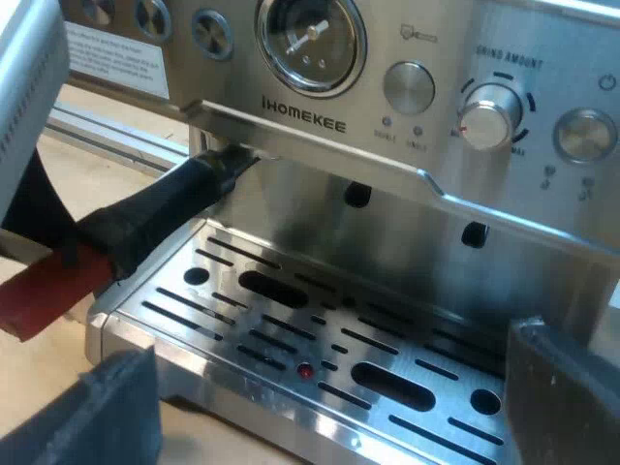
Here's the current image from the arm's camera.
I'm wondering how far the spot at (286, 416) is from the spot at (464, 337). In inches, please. 5.4 in
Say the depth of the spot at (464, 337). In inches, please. 16.3 in
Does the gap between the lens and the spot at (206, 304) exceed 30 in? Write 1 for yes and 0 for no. 0
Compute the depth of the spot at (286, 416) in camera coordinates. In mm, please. 364 mm
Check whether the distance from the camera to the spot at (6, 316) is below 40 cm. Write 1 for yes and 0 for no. 1
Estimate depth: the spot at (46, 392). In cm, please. 43.0 cm
